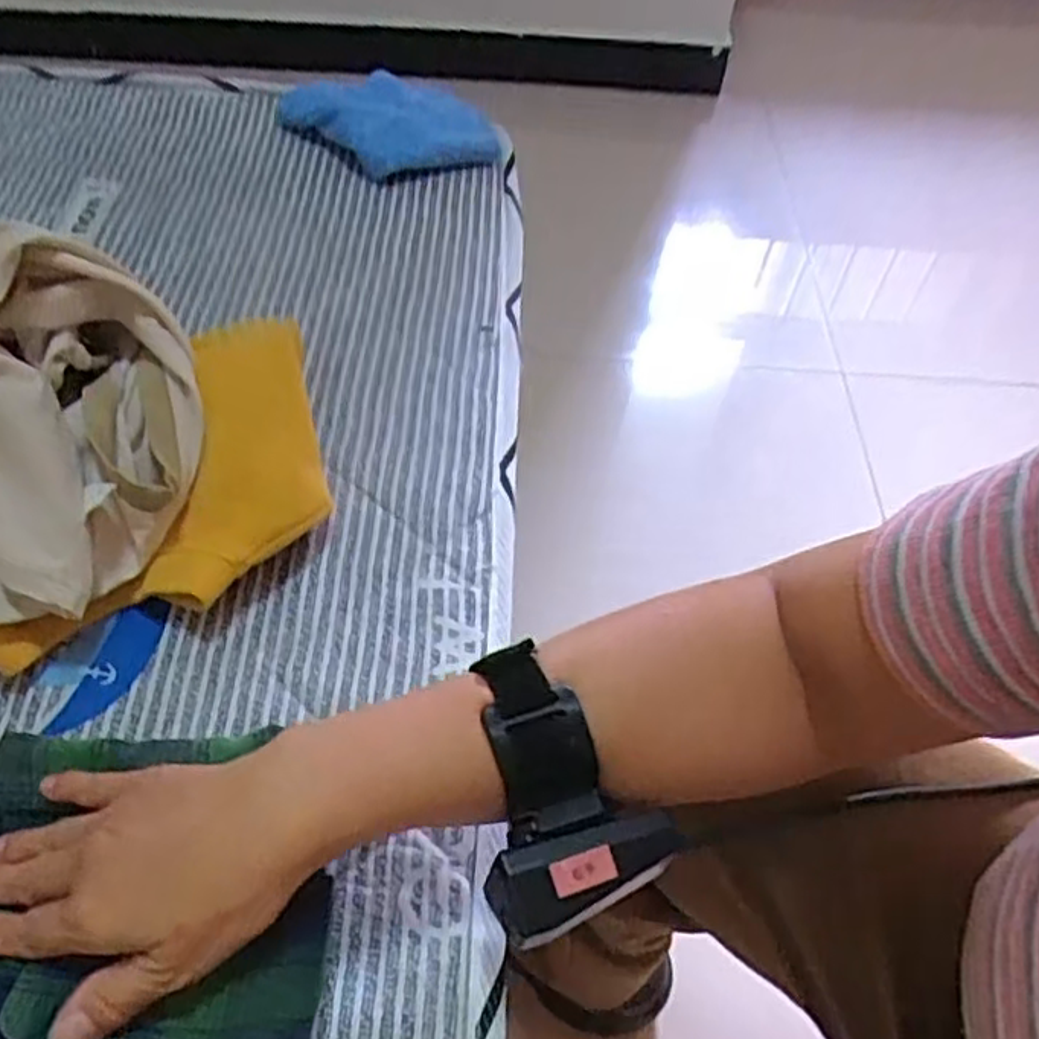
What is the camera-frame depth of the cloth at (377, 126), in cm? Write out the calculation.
Opposite edges: (278, 102), (505, 154)
Real size across the view ~ 18.3 cm
Size in the image = sqrt((505 - 278)**2 + (154 - 102)**2) = 233 px
Focal length ~ 910 px
Distance from the camera = focal length * real size / size in the image = 910 * 18.3 / 233 = 71.5 cm
